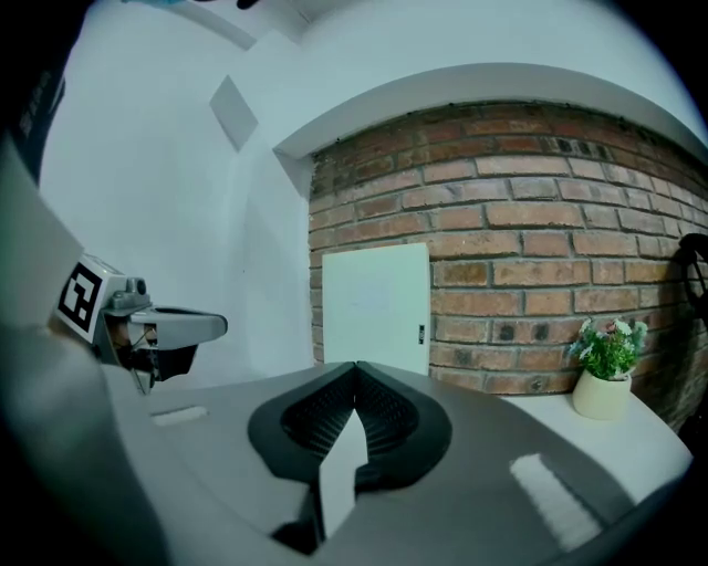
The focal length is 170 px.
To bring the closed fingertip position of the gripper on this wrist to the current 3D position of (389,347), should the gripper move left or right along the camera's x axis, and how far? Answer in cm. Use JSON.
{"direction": "right", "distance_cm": 7.0}

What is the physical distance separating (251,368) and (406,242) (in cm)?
48.5

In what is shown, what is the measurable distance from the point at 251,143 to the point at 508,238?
2.304 feet

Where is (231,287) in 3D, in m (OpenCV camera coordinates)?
(-0.311, 0.017, 0.357)

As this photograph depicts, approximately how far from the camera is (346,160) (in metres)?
0.435

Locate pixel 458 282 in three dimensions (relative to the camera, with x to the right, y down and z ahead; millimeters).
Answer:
(204, 3, 309)

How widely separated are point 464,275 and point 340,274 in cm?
26.1

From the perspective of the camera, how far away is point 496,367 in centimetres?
26.4

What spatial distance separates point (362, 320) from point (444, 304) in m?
0.174

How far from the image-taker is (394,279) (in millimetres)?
310

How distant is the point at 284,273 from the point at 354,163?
374mm

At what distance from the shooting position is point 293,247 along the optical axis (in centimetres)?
47.2

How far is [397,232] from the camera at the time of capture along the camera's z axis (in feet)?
1.212

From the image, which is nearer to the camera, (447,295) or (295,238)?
(447,295)

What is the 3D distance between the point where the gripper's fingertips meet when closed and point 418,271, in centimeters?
22.7

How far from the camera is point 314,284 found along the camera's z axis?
49.9cm

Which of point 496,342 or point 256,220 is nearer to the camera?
point 496,342

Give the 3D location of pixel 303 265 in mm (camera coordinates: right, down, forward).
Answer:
(-165, -47, 497)

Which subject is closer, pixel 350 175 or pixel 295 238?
pixel 350 175

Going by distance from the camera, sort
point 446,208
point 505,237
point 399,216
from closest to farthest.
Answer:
point 505,237 → point 446,208 → point 399,216

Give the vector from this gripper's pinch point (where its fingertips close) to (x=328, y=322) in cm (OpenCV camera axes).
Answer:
(-6.4, 4.6, 28.4)

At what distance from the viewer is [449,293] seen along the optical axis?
0.317 metres

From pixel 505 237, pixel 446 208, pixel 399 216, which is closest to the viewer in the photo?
pixel 505 237

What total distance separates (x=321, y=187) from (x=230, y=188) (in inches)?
11.24

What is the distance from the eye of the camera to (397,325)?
30.6cm

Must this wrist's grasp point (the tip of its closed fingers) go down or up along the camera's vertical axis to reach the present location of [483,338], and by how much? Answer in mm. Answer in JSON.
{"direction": "down", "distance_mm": 64}

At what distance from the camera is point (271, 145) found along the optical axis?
0.386 meters
